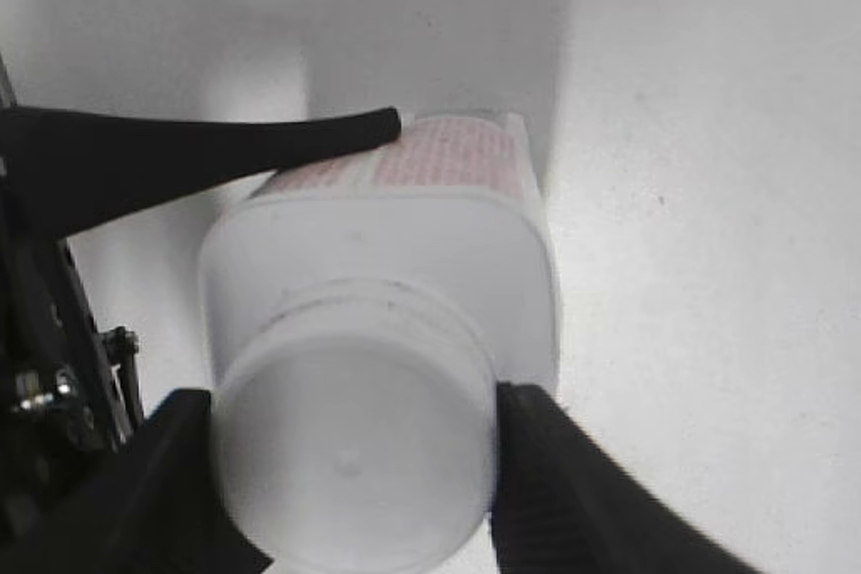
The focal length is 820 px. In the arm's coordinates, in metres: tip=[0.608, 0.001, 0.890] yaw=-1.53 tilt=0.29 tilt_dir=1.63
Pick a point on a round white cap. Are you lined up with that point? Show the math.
Round white cap: pixel (353, 466)
Where the gripper would land: (357, 447)
Offset right in the picture ≈ 0.003 m
Offset up in the picture ≈ 0.007 m (as if seen from straight overhead; perspective puts the point's pixel below the landing spot)
Picture right, in the arm's axes = (cos(yaw), sin(yaw)) = (cos(-1.53), sin(-1.53)) = (0.041, -0.999)
Picture up, in the arm's axes = (-sin(yaw), cos(yaw)) = (0.999, 0.041)
Move = offset right × picture right + offset up × picture up = 0.003 × (0.041, -0.999) + 0.007 × (0.999, 0.041) = (0.007, -0.003) m
New position = tip + move = (0.608, 0.001) + (0.007, -0.003) = (0.615, -0.002) m
Length of the move = √(0.007² + (-0.003)²) = 0.008 m
Lined up (within 0.02 m)? 0.008 < 0.02, so yes
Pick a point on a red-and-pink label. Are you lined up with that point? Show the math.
Red-and-pink label: pixel (443, 159)
Where the gripper would land: (357, 447)
Offset right in the picture ≈ 0.005 m
Offset up in the picture ≈ 0.033 m
Picture right, in the arm's axes = (cos(yaw), sin(yaw)) = (cos(-1.53), sin(-1.53)) = (0.041, -0.999)
Picture up, in the arm's axes = (-sin(yaw), cos(yaw)) = (0.999, 0.041)
Move = offset right × picture right + offset up × picture up = 0.005 × (0.041, -0.999) + 0.033 × (0.999, 0.041) = (0.033, -0.004) m
New position = tip + move = (0.608, 0.001) + (0.033, -0.004) = (0.641, -0.003) m
Length of the move = √(0.033² + (-0.004)²) = 0.033 m
Lined up (within 0.02 m)? 0.033 ≥ 0.02, so no
